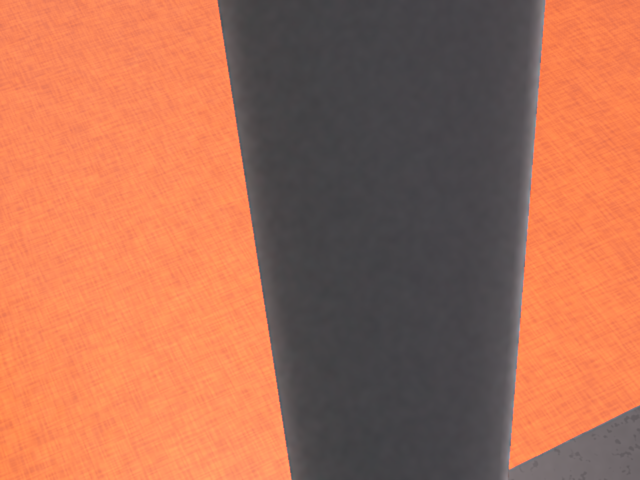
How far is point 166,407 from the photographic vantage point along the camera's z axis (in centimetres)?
160.6

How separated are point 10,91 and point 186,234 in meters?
0.517

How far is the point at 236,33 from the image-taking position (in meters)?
0.253

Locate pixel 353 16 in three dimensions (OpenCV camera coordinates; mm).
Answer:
(7, -48, 227)

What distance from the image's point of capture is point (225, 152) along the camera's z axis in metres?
1.941

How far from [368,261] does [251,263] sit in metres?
1.510

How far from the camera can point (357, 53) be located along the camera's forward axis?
0.233 m

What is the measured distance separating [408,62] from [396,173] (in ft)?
0.102

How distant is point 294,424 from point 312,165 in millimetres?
122

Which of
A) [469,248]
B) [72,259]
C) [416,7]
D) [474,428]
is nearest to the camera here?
[416,7]

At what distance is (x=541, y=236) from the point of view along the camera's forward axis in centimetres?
181.3

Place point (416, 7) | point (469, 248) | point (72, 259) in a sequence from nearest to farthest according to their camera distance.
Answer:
1. point (416, 7)
2. point (469, 248)
3. point (72, 259)

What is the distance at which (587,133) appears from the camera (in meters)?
1.968

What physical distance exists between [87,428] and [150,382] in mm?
118

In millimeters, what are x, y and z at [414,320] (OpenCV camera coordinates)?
(26, 22, 289)

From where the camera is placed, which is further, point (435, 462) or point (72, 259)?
point (72, 259)

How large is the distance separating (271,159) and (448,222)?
4.8 cm

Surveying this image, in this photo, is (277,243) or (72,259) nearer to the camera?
(277,243)

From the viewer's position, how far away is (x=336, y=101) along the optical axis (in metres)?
0.243

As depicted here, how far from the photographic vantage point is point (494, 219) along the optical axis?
0.916ft

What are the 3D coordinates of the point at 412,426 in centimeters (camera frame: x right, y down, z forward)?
(2.8, 5.7, 32.0)

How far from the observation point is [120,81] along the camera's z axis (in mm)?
2063

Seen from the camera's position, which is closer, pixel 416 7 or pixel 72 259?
pixel 416 7
